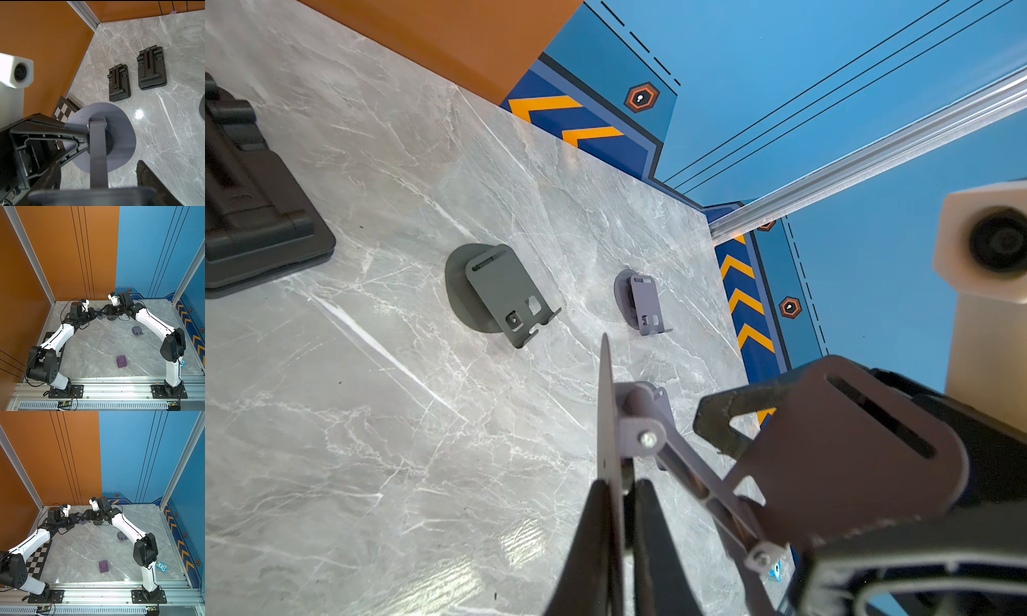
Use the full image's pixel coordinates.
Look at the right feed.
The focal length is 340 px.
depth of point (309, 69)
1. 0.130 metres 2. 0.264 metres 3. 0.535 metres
2. 0.264 metres

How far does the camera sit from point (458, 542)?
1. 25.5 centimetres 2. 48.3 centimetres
1. 25.5 centimetres

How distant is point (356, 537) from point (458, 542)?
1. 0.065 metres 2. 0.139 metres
1. 0.065 metres

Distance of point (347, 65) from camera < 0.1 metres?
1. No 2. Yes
1. No

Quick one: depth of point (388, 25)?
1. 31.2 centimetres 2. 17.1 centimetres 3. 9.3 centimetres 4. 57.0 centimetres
1. 31.2 centimetres

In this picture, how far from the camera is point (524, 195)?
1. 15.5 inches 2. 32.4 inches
1. 15.5 inches

